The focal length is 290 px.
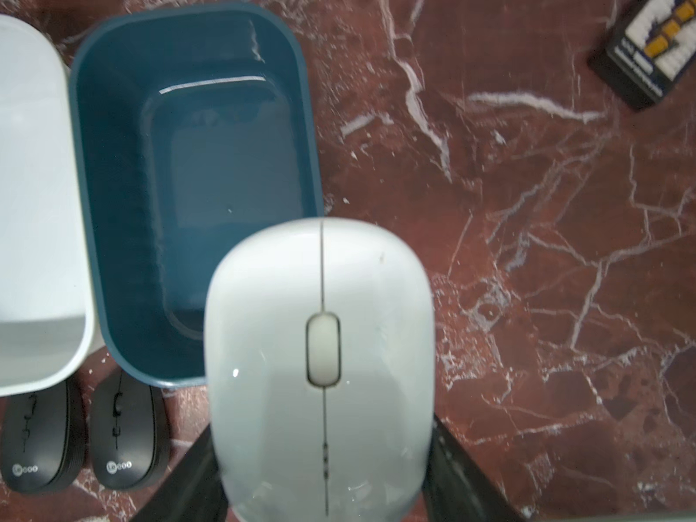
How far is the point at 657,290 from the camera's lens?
304 mm

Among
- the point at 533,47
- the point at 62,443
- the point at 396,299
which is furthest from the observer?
the point at 533,47

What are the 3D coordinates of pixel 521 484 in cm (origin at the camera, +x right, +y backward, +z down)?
(16.4, -29.6, 19.9)

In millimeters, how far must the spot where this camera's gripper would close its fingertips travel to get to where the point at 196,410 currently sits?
230

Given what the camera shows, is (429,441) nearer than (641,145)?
Yes

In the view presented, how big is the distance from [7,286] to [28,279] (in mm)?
20

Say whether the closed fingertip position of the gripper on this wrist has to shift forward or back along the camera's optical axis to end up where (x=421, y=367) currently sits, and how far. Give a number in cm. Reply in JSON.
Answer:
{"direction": "back", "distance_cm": 2.0}

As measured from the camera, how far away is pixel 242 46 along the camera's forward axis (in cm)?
23.2

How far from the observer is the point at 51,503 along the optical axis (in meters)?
0.25

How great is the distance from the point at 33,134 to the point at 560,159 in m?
0.48

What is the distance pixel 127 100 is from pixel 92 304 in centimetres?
16.0

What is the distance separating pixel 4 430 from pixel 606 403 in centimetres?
54.0

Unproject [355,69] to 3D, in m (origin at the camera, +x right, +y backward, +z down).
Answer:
(0.006, -0.271, -0.165)

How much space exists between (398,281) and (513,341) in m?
0.27

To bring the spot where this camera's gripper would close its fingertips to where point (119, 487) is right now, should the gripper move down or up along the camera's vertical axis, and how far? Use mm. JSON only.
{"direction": "down", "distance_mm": 126}

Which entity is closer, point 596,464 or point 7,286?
point 7,286

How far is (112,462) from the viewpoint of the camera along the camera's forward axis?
227 mm

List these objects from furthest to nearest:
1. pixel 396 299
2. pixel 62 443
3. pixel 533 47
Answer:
pixel 533 47
pixel 62 443
pixel 396 299

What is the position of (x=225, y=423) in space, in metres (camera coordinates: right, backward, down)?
(-0.031, -0.071, 0.038)

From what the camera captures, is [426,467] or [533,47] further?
[533,47]

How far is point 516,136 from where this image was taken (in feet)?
0.94

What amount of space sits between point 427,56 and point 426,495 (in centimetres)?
31.0

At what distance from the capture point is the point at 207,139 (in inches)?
10.04

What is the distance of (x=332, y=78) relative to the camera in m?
0.27

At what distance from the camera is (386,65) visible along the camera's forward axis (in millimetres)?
273

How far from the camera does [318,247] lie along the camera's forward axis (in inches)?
2.74

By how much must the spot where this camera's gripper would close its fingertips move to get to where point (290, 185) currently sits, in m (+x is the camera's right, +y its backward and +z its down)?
(-0.047, -0.168, -0.115)
